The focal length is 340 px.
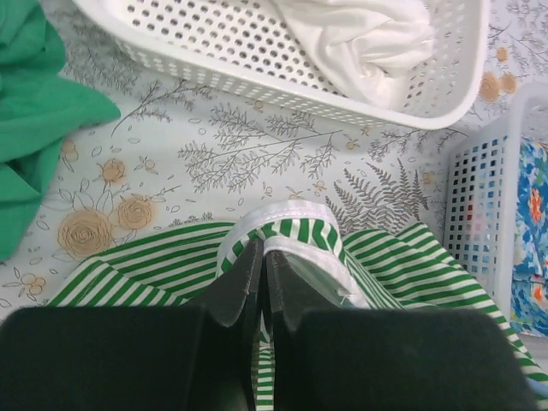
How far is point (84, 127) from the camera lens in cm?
27.3

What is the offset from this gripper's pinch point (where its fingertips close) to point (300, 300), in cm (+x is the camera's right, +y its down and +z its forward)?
(1.0, 0.4, -6.7)

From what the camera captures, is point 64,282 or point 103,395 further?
point 64,282

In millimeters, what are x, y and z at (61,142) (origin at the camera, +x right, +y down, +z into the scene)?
(-154, -49, 249)

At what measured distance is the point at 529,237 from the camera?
333 mm

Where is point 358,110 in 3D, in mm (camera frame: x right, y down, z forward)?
(71, -76, 260)

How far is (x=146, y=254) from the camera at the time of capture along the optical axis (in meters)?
0.283

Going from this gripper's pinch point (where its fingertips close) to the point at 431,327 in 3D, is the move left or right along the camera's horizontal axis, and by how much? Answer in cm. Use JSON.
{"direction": "right", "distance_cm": 1.8}

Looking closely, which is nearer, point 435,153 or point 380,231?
point 380,231

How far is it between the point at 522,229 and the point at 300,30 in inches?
11.65

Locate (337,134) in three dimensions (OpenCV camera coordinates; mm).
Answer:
(74, -79, 353)

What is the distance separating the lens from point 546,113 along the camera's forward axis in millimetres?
335

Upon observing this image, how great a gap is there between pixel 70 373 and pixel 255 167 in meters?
0.296

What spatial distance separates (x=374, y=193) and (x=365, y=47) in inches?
5.77

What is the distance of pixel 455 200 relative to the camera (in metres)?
0.378

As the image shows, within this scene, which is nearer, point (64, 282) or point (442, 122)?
point (64, 282)

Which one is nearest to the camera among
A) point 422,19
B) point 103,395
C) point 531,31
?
point 103,395

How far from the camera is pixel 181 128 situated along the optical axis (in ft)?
0.981

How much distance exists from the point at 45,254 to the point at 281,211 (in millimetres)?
211

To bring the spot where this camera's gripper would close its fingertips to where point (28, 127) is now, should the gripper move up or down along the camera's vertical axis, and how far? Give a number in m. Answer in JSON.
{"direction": "up", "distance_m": 0.071}

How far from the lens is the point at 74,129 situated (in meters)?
0.250

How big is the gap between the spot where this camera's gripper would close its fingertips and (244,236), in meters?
0.011

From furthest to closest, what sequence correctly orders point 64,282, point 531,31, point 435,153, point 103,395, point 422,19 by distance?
1. point 531,31
2. point 435,153
3. point 422,19
4. point 64,282
5. point 103,395

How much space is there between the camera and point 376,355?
0.031 meters

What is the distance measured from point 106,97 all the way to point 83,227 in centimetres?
10.7

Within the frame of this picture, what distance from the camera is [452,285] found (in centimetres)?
27.8

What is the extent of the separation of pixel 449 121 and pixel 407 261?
12.8cm
